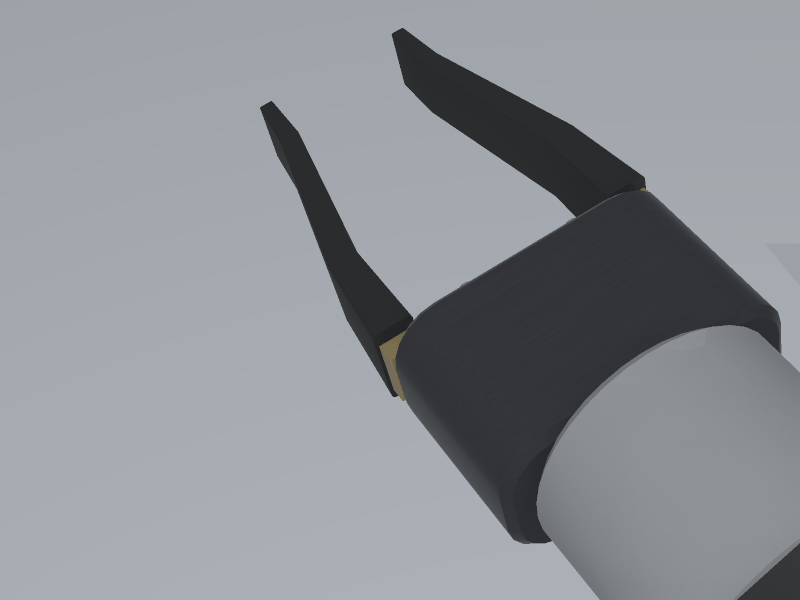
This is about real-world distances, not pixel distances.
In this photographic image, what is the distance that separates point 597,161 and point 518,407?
0.299 ft

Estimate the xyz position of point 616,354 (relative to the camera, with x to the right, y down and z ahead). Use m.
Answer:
(0.053, 0.013, 0.402)

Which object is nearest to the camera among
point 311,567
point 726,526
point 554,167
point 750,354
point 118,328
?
point 726,526

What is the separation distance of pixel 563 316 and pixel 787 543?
0.091m

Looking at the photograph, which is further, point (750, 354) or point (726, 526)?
point (750, 354)

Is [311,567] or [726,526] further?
[311,567]

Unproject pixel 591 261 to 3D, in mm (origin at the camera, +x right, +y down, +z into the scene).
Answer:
(49, -10, 422)

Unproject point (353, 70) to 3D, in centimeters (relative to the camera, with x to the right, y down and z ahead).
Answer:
(-2.3, -11.5, 81.6)

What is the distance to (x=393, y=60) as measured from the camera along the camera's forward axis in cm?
82.0

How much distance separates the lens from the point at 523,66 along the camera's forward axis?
81.9cm

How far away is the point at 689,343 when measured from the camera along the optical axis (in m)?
0.385

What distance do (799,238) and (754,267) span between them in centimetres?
2.8

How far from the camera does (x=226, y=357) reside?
0.721 metres

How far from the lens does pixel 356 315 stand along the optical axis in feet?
1.451

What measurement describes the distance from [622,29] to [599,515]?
1.633ft

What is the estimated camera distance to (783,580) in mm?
339

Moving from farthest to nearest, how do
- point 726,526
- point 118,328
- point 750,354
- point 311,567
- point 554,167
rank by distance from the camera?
point 118,328, point 311,567, point 554,167, point 750,354, point 726,526

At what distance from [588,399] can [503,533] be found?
29.7 centimetres

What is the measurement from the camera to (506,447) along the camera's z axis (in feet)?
1.295

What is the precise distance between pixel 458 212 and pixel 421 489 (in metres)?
0.147

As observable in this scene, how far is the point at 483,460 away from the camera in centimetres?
40.1

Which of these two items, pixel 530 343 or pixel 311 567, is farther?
pixel 311 567

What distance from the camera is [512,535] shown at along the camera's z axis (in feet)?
1.358
